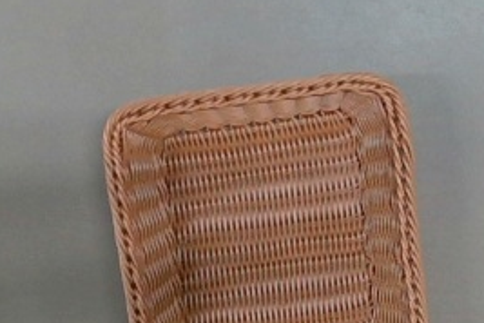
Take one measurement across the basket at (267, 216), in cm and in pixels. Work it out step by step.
True size ≈ 24.1 cm
Opposite edges: (129, 304), (419, 265)
Size in the image = √((419 - 129)² + (304 - 265)²) = 293 px
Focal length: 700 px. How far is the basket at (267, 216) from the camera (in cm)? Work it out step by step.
Depth = focal length · true size / size in the image = 700 · 24.1 / 293 = 57.6 cm
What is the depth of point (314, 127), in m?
0.616
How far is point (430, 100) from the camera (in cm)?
61.7
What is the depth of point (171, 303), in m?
0.620
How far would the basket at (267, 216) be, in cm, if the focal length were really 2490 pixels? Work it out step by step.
Depth = focal length · true size / size in the image = 2490 · 24.1 / 293 = 204.8 cm
